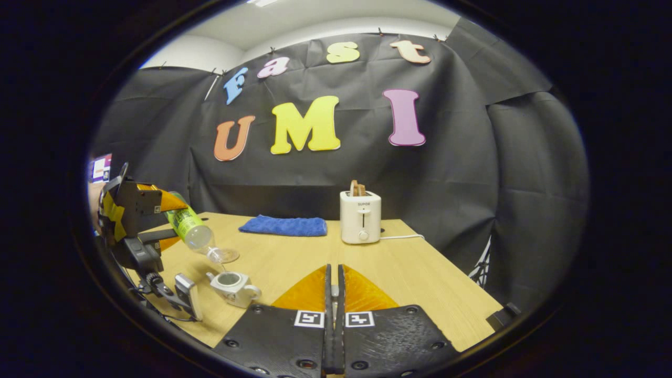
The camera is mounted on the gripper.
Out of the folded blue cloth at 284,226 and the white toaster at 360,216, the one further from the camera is the folded blue cloth.
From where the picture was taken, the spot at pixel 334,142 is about 28.3 in away.
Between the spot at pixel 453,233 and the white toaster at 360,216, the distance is 18.7 in.
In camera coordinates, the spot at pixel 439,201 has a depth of 25.0 in.
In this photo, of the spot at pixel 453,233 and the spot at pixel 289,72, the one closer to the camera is the spot at pixel 453,233.
